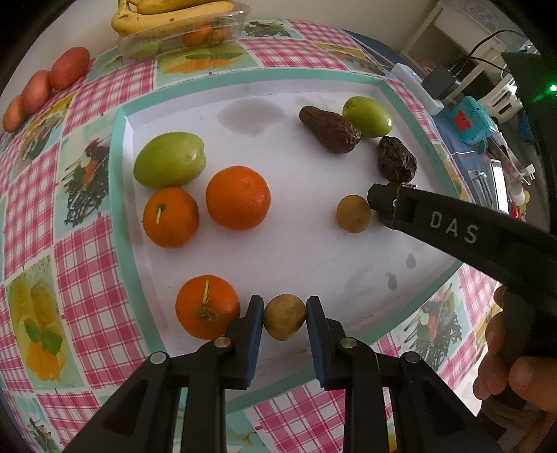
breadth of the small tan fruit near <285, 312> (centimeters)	2.6
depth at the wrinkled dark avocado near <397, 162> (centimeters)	15.5
